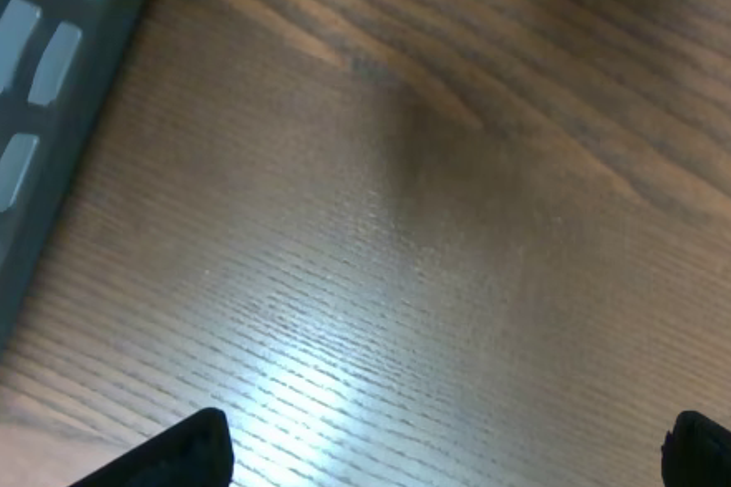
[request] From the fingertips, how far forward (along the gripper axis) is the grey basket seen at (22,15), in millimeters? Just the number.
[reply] 82
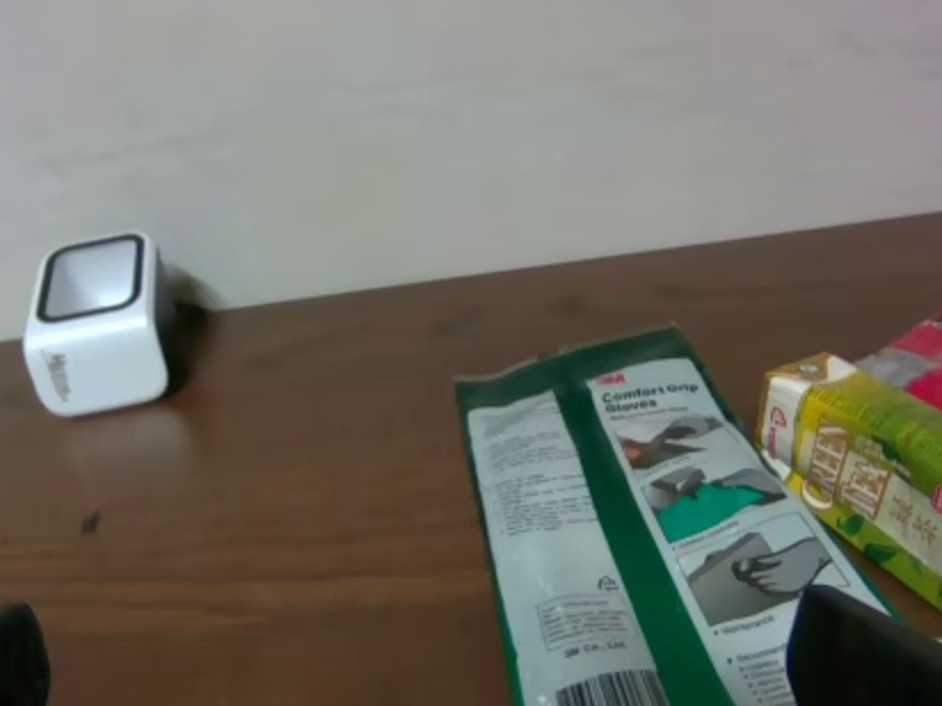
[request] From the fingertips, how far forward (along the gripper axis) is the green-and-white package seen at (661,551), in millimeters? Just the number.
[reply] 181
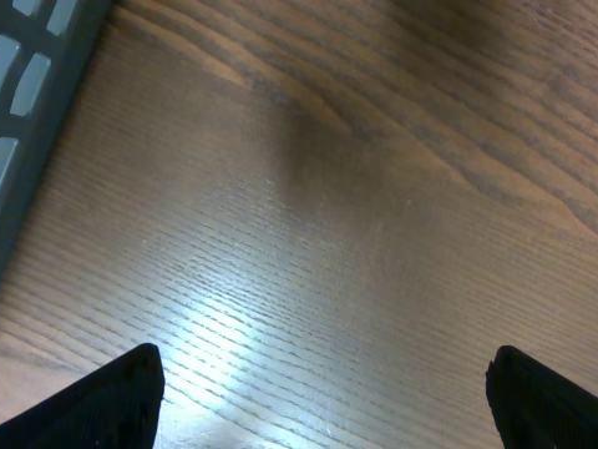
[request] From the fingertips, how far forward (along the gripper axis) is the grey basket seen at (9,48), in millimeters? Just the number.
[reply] 83
